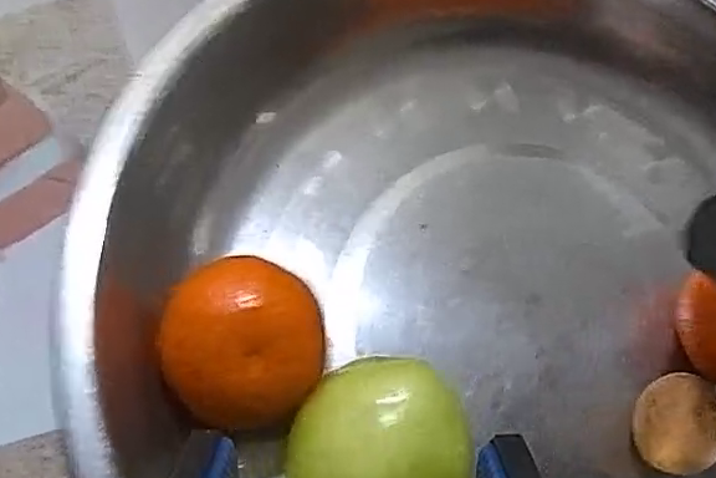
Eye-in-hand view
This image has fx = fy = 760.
Pulling the orange at x=241, y=339 to centre it in the picture: is the trailing edge its left or right side?
Options: right | left
Answer: left
If someone blew on the orange at x=241, y=339 from the side facing away from the middle of the photo, which way would it drift in the image, left or right?
Options: left | right
Answer: right
